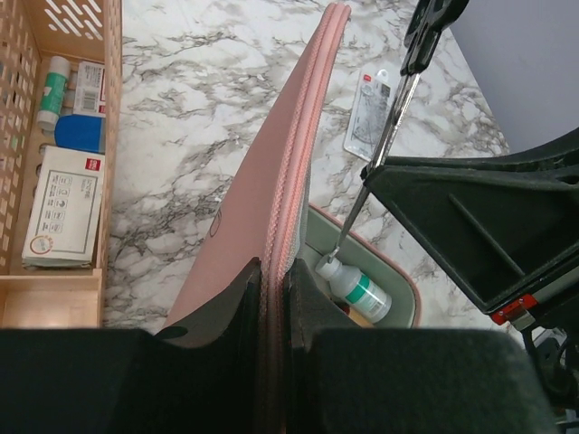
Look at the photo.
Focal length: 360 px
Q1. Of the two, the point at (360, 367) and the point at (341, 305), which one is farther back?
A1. the point at (341, 305)

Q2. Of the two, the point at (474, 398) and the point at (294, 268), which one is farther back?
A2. the point at (294, 268)

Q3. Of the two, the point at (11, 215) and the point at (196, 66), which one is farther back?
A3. the point at (196, 66)

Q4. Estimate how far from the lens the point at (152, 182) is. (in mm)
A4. 410 millimeters

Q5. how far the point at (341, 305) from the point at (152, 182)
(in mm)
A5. 269 millimeters

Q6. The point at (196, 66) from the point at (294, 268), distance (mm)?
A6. 437 millimeters

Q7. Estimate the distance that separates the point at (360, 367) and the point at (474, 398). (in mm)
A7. 10 millimeters

